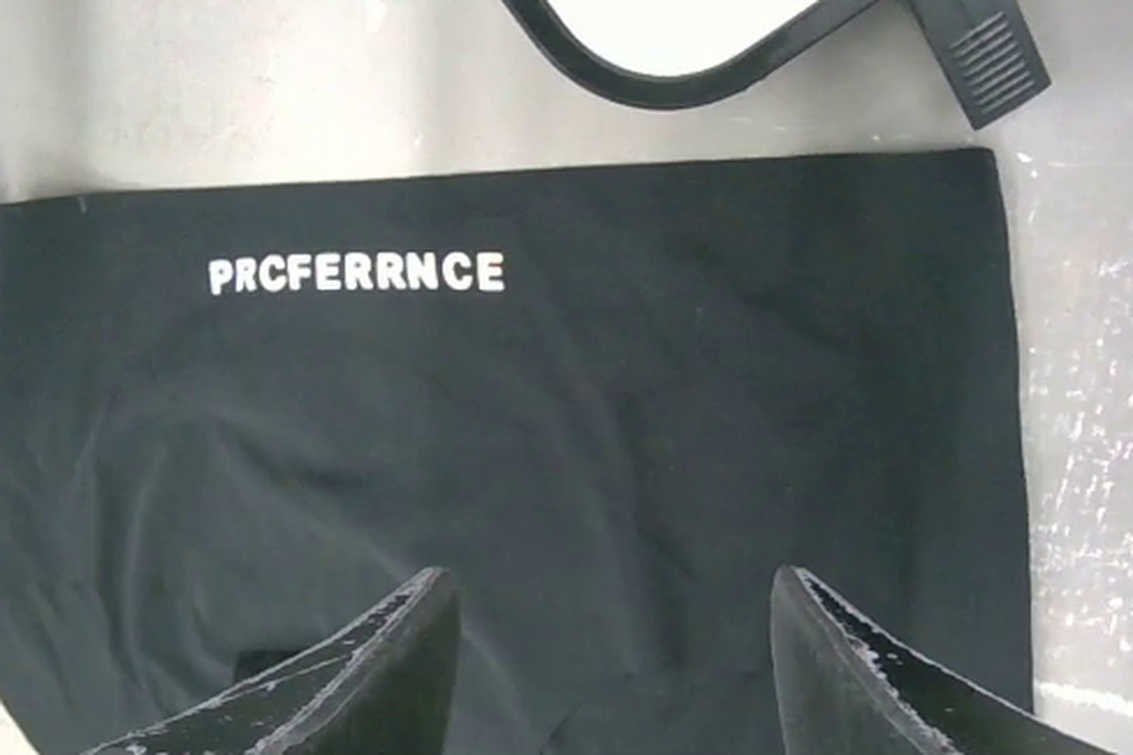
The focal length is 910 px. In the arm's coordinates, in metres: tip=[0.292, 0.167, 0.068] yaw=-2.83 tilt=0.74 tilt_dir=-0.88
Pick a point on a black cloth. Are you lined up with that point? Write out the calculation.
Black cloth: pixel (675, 380)
Where the gripper would land if lowered vertically: (696, 510)
Error right in the image ~ -0.006 m
Error up in the image ~ 0.028 m
Image right, in the arm's axes = (cos(yaw), sin(yaw)) = (cos(-2.83), sin(-2.83)) = (-0.952, -0.307)
Image up, in the arm's axes = (-sin(yaw), cos(yaw)) = (0.307, -0.952)
Move = error right * image right + error up * image up = -0.006 * (-0.952, -0.307) + 0.028 * (0.307, -0.952) = (0.014, -0.025) m
Target = tip + move = (0.292, 0.167) + (0.014, -0.025) = (0.306, 0.142) m
Distance to move = sqrt(0.014**2 + (-0.025)**2) = 0.029 m
Lined up (within 0.02 m)? 0.029 >= 0.02, so no
